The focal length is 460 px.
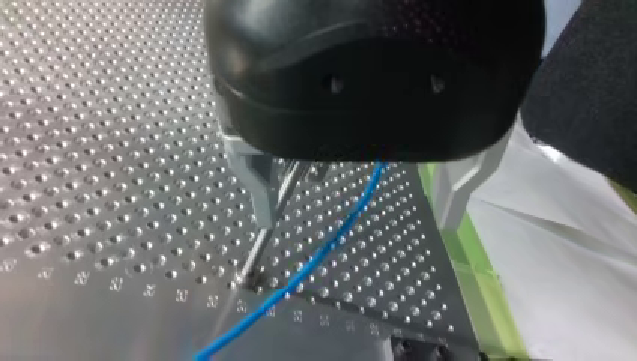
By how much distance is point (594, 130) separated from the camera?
784 millimetres

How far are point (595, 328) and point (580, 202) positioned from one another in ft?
0.913

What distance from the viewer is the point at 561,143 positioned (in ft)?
2.703

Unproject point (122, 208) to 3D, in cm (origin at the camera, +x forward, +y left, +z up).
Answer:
(32.8, 14.4, -1.0)

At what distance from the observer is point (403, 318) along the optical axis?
358 millimetres

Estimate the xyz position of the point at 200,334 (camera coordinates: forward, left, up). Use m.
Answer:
(0.282, 0.076, -0.086)

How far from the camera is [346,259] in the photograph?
380 mm

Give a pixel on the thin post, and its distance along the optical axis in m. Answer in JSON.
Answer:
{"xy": [259, 245], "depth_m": 0.302}

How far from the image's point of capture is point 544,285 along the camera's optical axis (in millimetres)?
470

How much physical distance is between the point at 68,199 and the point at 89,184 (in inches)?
0.85

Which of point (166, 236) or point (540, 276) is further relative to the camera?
point (540, 276)

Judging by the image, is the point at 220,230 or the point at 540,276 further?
the point at 540,276

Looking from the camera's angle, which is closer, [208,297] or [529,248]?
[208,297]

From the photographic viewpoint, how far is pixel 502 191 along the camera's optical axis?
588mm

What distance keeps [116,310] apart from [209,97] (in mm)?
266

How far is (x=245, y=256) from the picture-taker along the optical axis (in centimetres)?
34.2

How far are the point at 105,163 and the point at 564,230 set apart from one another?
20.82 inches

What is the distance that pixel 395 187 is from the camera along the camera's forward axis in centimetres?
48.9
